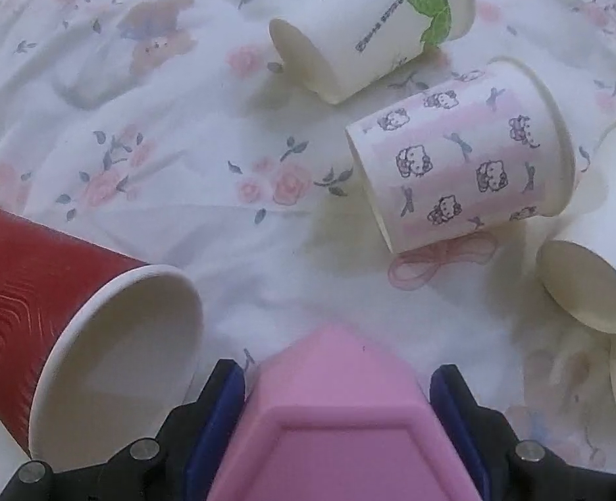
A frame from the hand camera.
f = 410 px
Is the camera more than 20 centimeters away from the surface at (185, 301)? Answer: no
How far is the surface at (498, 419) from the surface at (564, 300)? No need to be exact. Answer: approx. 10 centimeters
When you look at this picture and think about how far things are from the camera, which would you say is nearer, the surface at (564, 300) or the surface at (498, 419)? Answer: the surface at (498, 419)
